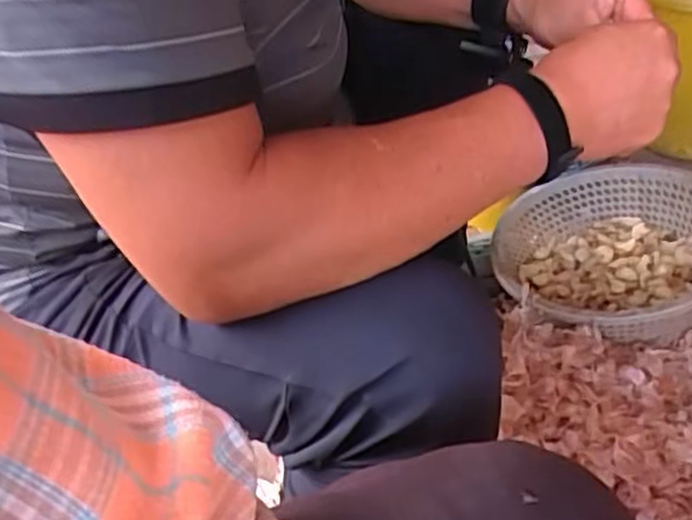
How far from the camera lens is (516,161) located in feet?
1.43

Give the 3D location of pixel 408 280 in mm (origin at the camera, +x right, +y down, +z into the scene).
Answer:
(37, 12, 424)

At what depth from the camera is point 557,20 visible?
622 mm

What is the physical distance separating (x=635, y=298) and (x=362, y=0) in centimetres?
48.8

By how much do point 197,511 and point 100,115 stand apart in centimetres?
19.6

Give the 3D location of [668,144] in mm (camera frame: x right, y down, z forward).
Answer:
(516, -185, 1133)

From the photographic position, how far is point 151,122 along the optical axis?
1.163 feet

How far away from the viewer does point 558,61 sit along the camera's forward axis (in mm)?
473

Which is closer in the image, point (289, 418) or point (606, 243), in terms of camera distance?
point (289, 418)

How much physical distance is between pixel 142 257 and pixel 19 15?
0.416 ft

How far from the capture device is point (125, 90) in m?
0.35

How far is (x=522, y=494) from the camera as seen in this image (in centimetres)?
29.5

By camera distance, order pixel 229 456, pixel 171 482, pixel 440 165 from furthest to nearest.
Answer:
pixel 440 165 → pixel 229 456 → pixel 171 482

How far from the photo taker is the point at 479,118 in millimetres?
430

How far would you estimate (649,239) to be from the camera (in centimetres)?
97.3

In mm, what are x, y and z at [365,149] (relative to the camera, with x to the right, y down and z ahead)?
(11, -61, 407)

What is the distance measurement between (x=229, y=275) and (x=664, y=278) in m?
0.70

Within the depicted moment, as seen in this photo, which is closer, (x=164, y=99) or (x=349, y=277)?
(x=164, y=99)

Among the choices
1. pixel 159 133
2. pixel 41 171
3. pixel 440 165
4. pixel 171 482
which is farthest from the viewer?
pixel 41 171

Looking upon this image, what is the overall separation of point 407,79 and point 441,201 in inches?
15.58

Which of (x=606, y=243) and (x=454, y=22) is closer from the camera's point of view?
(x=454, y=22)

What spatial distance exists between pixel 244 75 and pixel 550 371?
485 millimetres

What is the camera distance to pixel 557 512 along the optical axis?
0.29 m
